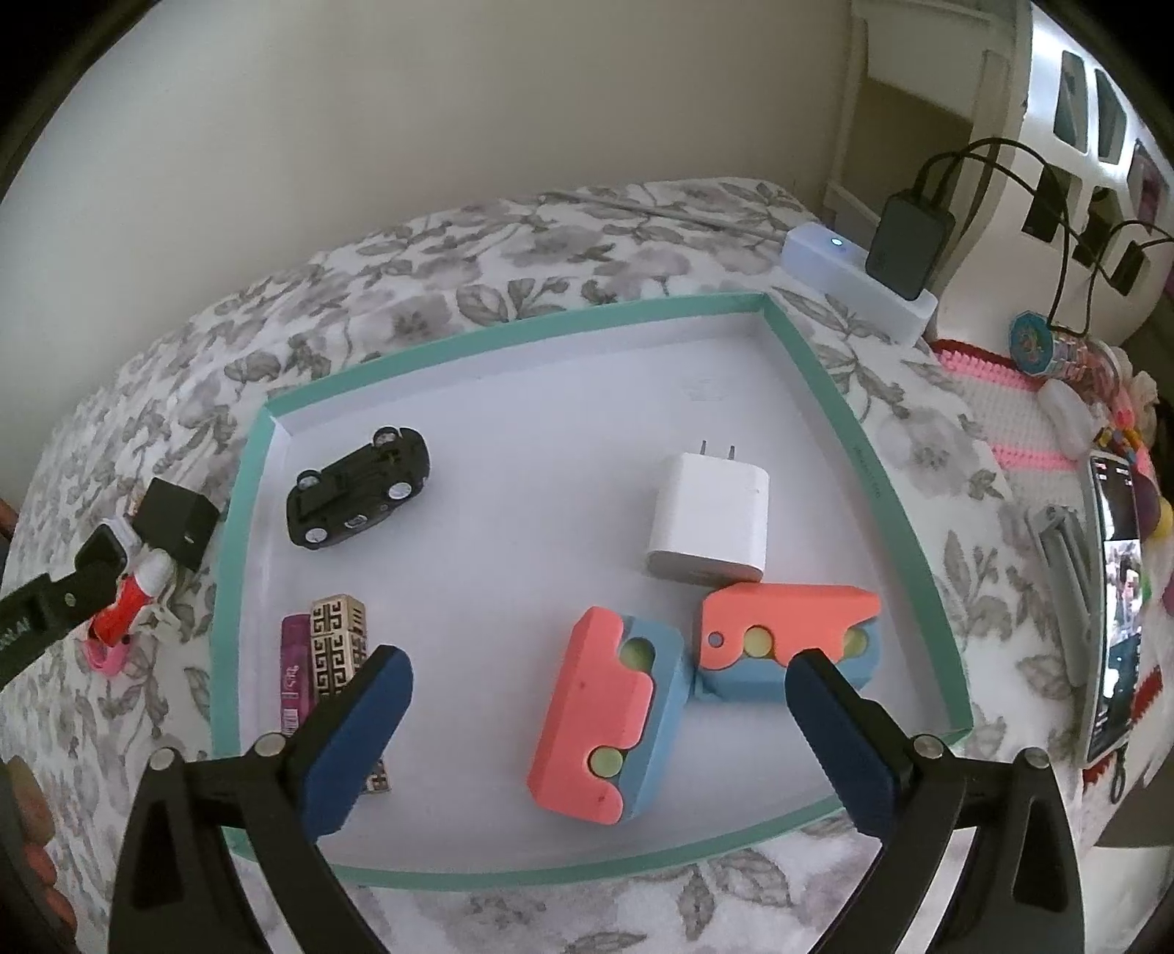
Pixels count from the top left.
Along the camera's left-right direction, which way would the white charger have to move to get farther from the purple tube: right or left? right
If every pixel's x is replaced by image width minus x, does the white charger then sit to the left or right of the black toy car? left
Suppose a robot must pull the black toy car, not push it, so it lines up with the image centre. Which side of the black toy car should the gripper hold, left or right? right
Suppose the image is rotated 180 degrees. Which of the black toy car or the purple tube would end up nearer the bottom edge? the black toy car
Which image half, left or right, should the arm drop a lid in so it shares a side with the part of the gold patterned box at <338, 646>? left
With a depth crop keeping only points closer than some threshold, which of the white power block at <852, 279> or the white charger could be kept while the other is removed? the white charger
